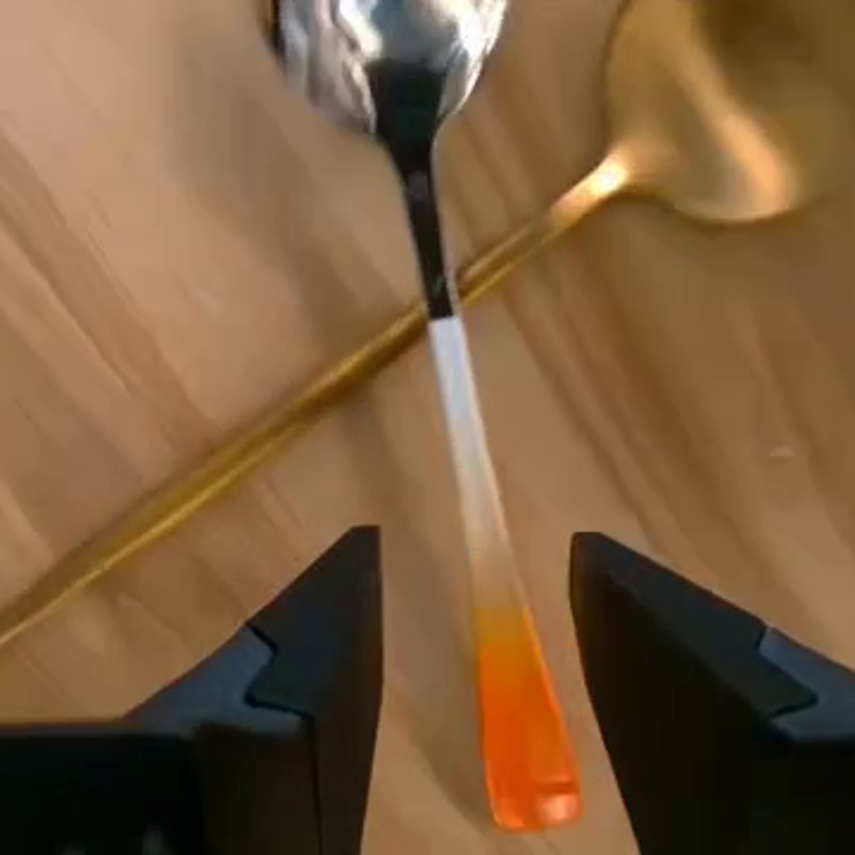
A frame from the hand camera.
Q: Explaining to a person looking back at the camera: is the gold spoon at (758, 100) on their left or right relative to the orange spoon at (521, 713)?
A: left
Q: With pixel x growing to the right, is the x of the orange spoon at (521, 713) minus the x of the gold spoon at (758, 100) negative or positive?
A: negative
